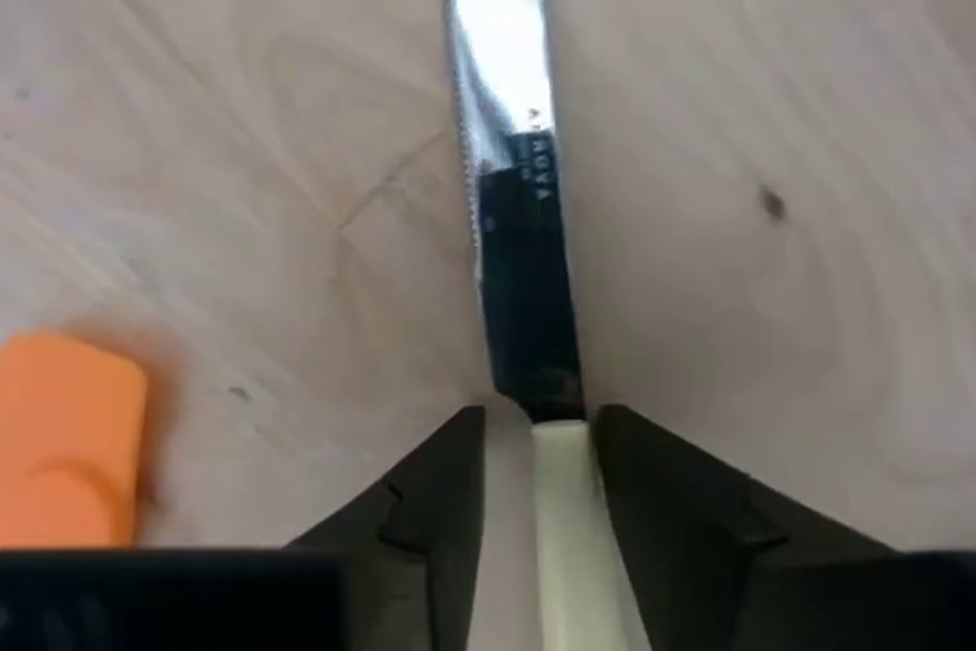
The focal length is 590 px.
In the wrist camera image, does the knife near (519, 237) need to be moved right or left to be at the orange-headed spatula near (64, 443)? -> left
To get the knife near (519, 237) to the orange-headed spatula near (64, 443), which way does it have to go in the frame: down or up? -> down
